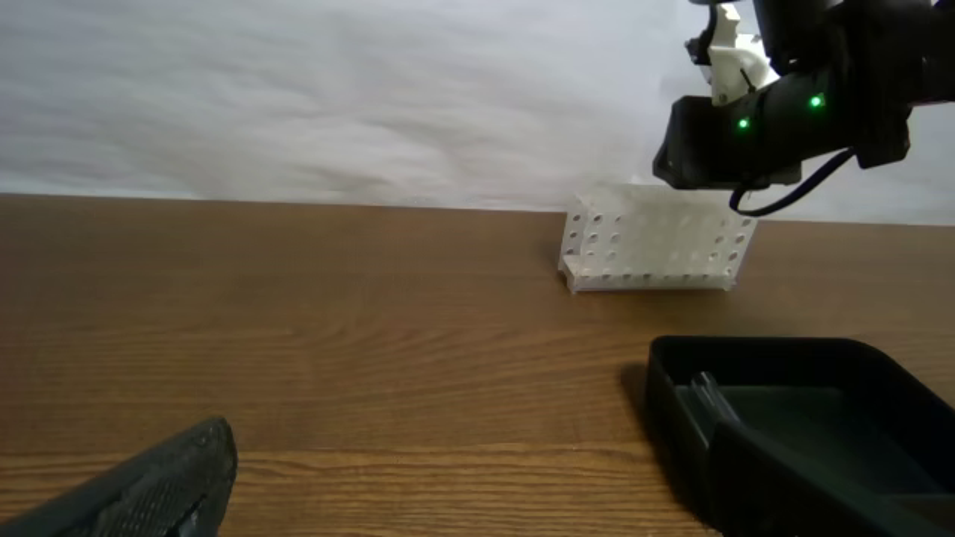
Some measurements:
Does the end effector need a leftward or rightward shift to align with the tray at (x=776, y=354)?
Should be right.
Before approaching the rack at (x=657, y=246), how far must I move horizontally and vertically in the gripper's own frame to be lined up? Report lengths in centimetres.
The alignment correction needed for the rack at (x=657, y=246) in the tool frame is 17.2 centimeters to the right and 11.2 centimeters down.
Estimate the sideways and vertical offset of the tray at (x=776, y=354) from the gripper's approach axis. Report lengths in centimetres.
It's 22.5 centimeters to the right and 14.2 centimeters down.
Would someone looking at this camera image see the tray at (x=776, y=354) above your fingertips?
Yes.
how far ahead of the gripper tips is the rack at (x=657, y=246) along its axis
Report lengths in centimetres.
36.2 centimeters from the fingertips.
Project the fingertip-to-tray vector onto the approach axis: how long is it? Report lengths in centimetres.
Around 23.0 centimeters to go.
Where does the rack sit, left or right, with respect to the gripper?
Hmm, right.
